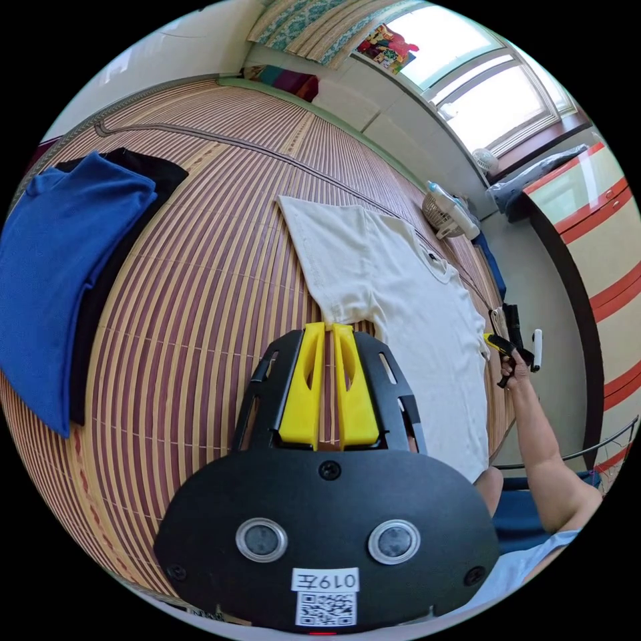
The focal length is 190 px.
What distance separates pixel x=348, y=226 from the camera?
29.2 cm.
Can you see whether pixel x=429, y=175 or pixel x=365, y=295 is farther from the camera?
Pixel x=429, y=175.
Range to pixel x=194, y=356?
13.5 cm.
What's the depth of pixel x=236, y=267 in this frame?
17.9 cm.
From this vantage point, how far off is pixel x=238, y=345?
15.7 cm.
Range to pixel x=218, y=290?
16.2 cm.
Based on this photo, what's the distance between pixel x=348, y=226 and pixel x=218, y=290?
23.7 cm.
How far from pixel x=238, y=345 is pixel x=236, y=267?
8.2 cm.
